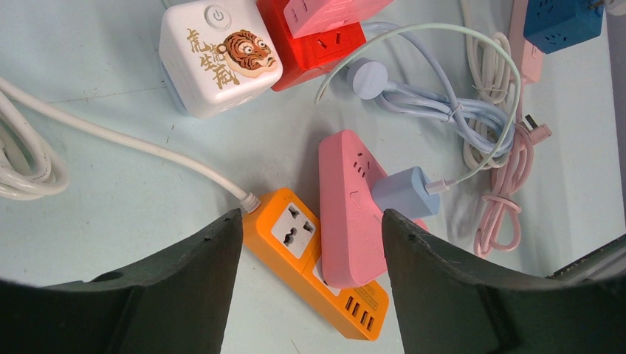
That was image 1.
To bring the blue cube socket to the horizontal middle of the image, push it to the left.
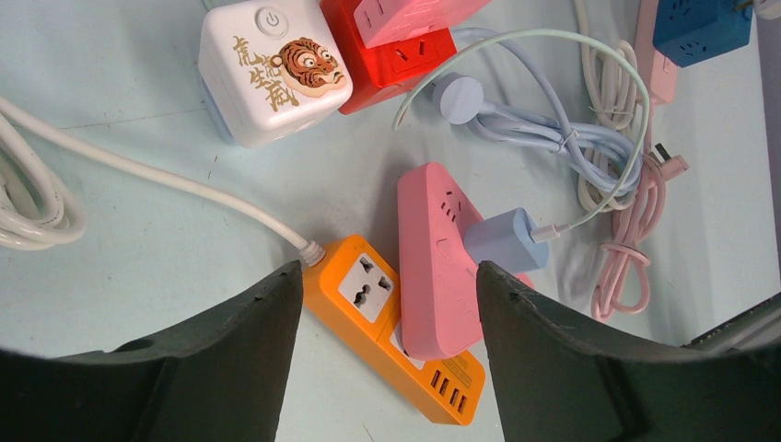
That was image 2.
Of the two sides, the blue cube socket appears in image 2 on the right.
